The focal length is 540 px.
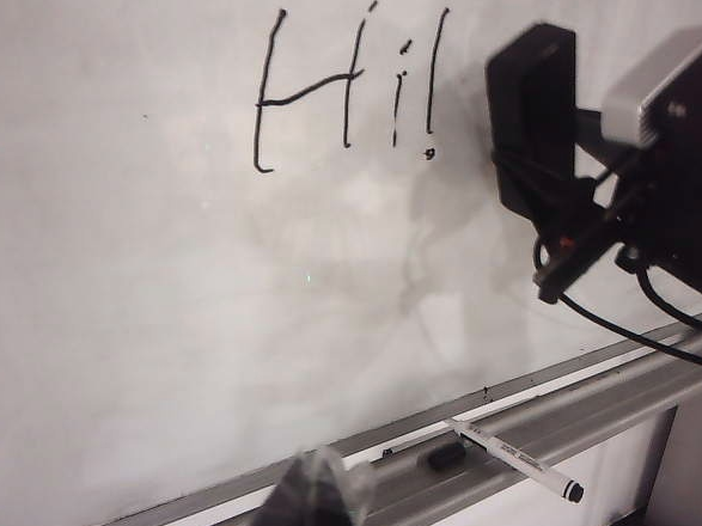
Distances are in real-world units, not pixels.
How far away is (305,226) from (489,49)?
0.18m

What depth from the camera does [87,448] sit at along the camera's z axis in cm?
34.2

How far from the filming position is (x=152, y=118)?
11.45 inches

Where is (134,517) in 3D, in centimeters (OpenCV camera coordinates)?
(-14.7, 17.3, 37.5)

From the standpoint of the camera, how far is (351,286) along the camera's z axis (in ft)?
1.30

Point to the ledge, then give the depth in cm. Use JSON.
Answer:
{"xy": [588, 419], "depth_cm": 51.9}

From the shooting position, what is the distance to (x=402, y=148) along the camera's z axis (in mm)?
371

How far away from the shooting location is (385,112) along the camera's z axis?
0.35m

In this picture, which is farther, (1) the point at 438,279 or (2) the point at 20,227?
(1) the point at 438,279

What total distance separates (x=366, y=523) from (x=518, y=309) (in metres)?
0.23

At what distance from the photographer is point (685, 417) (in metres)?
1.29

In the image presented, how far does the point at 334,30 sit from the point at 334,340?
213mm

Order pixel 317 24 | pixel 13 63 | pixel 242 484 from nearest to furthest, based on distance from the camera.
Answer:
pixel 13 63, pixel 317 24, pixel 242 484

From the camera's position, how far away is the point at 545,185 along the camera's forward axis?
32.2 centimetres

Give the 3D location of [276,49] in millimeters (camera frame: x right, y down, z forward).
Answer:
(-42, -120, 307)

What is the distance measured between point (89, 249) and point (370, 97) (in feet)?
0.62

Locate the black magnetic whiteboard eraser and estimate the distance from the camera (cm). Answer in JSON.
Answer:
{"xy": [531, 114], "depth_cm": 30.3}

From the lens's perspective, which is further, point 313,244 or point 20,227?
point 313,244

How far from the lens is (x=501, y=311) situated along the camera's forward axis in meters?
0.49
